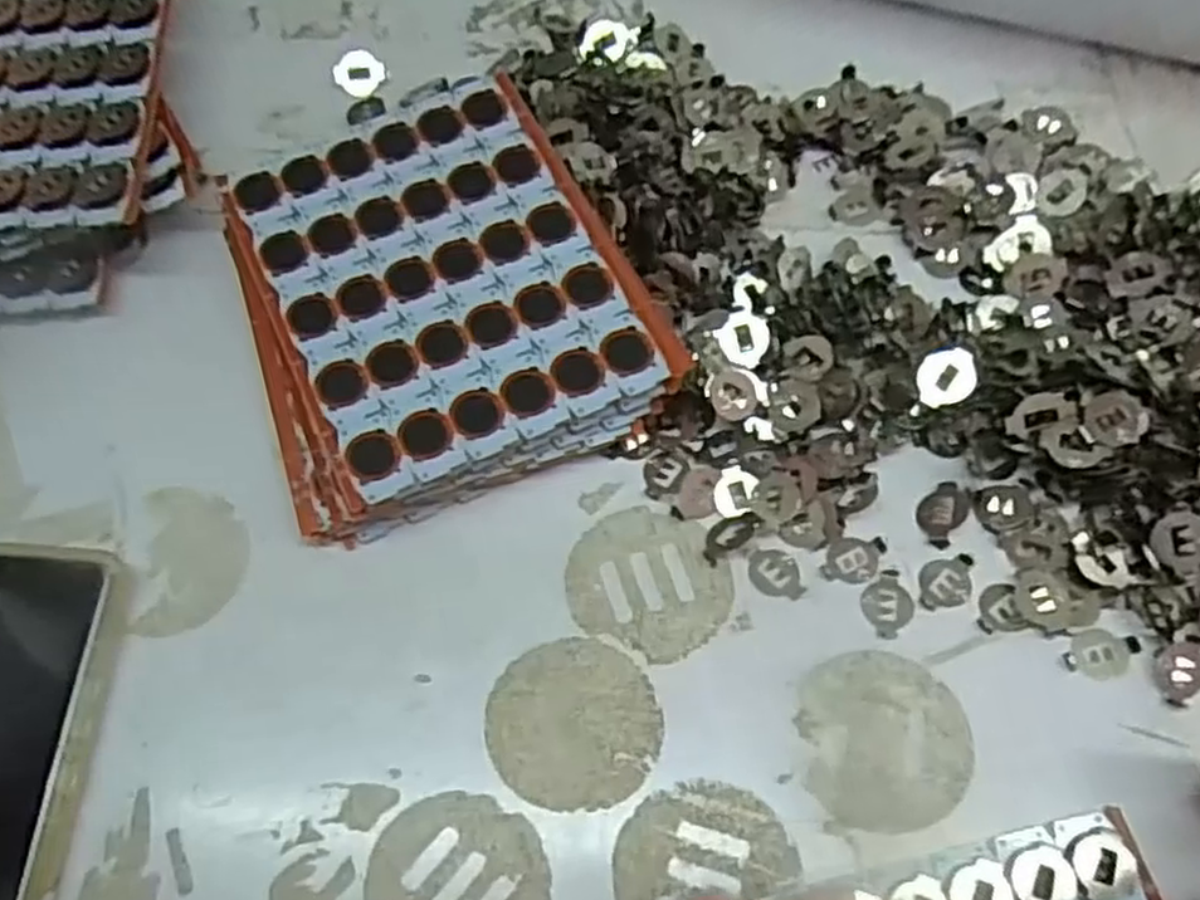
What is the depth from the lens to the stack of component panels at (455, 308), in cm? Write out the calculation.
Edge pixels: (292, 508), (690, 354)
Physical size across the line of sight ≈ 15.6 cm
Apparent size = sqrt((690 - 292)^2 + (508 - 354)^2) = 427 px
Focal length ≈ 890 px
Depth = focal length * physical size / apparent size = 890 * 15.6 / 427 = 32.5 cm
